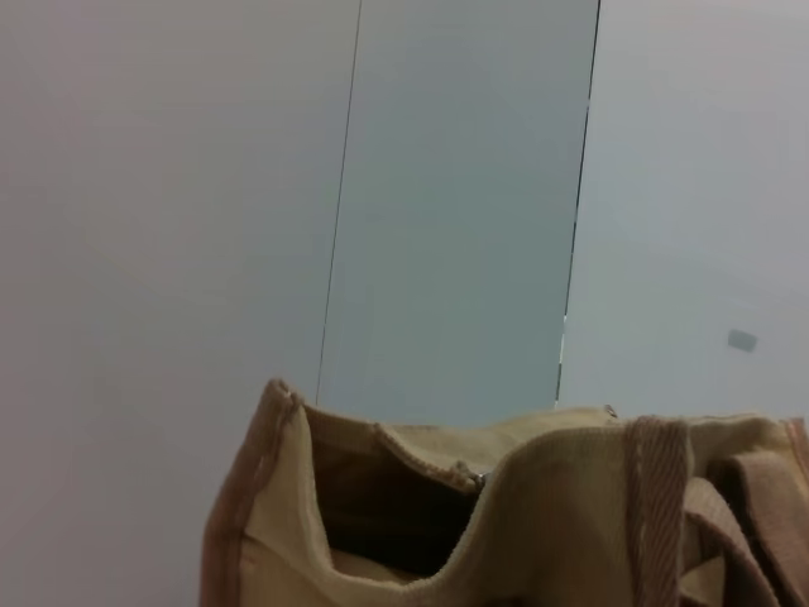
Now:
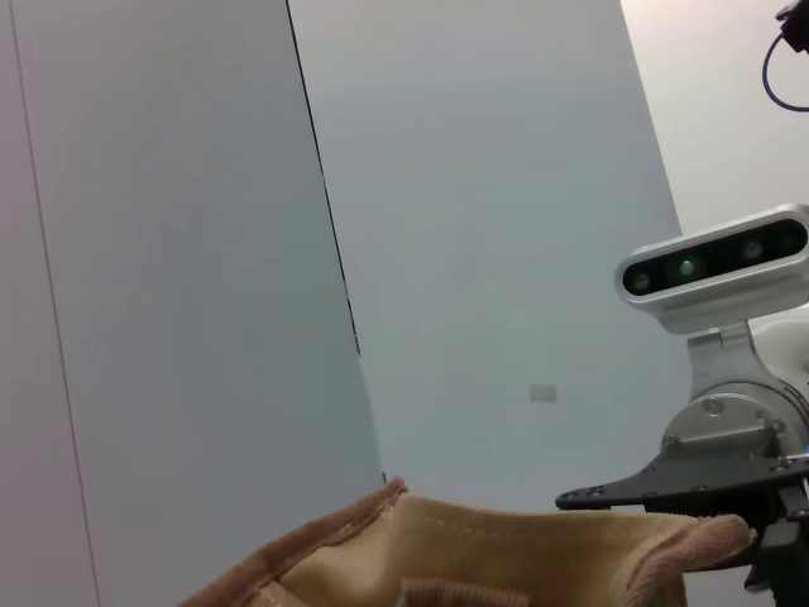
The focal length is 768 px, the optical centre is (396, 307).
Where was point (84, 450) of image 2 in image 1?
[339, 248]
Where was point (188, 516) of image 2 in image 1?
[398, 332]
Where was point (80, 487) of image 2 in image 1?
[329, 276]
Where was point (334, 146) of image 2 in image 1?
[612, 44]
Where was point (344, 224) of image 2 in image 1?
[597, 123]
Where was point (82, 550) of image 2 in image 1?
[319, 325]
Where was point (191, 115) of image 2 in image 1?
out of view
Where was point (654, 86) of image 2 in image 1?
out of view
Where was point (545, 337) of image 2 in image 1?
[763, 288]
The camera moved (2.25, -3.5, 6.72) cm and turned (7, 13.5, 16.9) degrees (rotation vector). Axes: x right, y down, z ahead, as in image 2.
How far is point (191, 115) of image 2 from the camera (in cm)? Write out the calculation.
Same point in image 1: out of view, so can't triangulate
Depth by eye ≈ 70.7 cm
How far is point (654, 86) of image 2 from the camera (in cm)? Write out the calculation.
Same point in image 1: out of view, so can't triangulate
Depth by eye ≈ 101.3 cm
